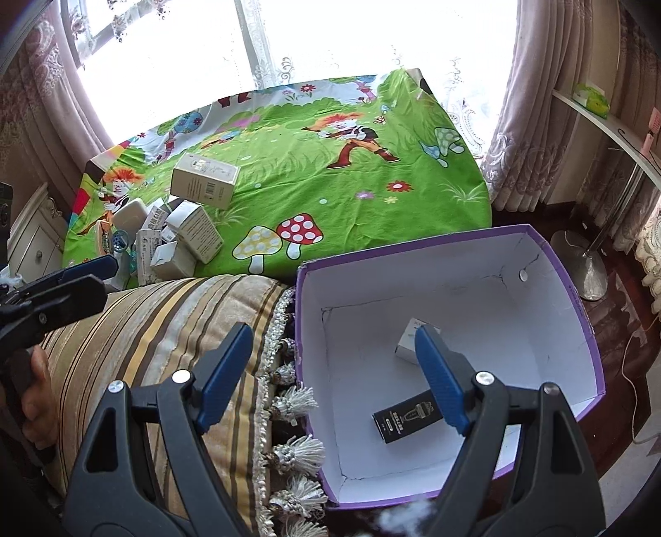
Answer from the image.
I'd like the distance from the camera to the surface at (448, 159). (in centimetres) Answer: 34.7 centimetres.
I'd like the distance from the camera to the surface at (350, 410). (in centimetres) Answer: 26.3 centimetres.
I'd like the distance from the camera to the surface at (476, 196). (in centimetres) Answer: 30.8 centimetres.
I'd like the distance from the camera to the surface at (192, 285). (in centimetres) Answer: 21.9 centimetres.
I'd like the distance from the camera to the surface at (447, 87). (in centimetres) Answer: 69.4 centimetres.
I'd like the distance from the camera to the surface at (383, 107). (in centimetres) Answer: 47.8 centimetres.
